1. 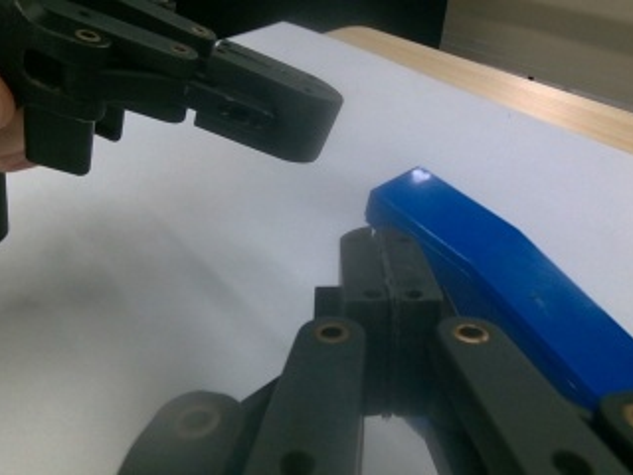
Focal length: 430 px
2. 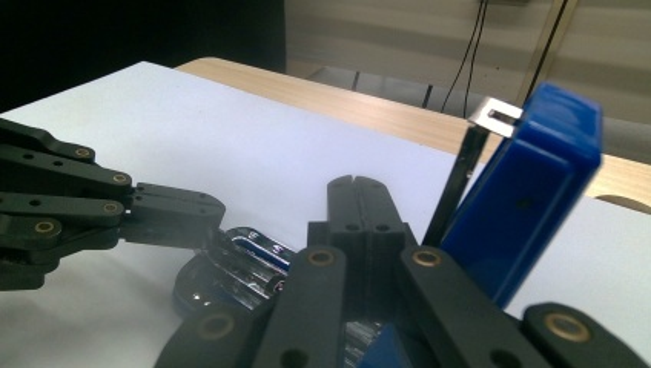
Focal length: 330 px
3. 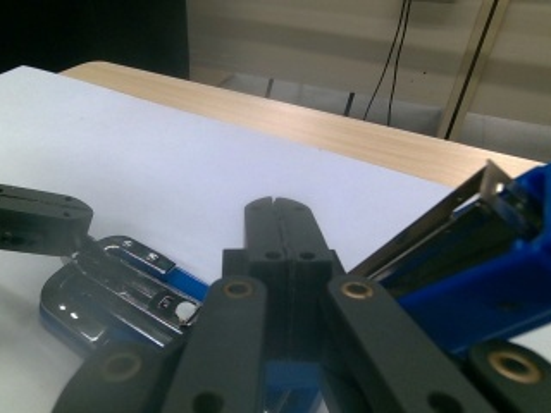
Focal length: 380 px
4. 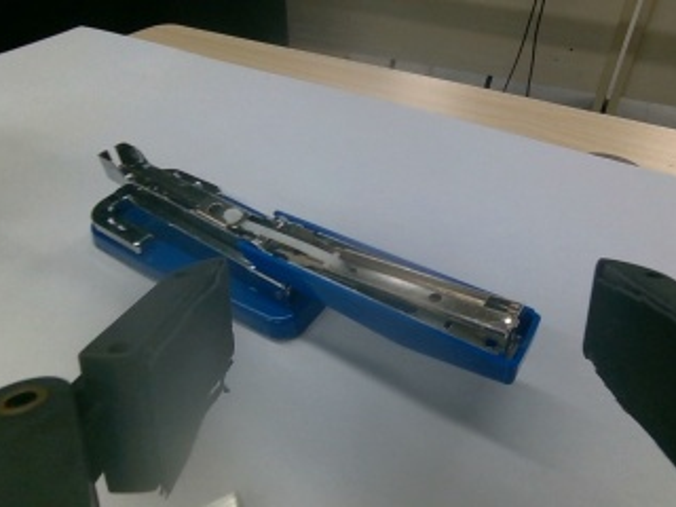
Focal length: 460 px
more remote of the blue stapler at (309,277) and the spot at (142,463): blue stapler at (309,277)
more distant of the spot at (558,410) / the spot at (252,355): spot at (252,355)
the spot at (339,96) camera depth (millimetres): 347
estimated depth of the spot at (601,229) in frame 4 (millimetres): 218
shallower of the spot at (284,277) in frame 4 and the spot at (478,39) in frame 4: spot at (284,277) in frame 4
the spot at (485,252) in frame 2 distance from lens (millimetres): 71
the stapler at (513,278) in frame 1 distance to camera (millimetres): 110
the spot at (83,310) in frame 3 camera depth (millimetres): 157
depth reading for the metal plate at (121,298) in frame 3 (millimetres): 151
